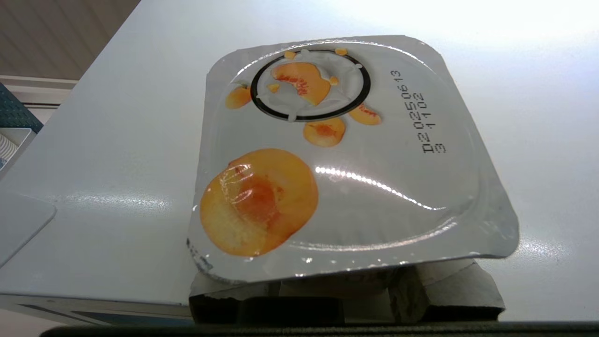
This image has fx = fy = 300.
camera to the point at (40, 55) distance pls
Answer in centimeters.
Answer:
around 83.9 cm
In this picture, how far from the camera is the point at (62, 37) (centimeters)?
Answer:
around 77.9 cm
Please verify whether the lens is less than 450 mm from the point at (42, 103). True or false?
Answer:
false
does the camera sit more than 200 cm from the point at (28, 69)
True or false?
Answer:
false
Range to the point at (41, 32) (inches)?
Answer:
around 30.4 in
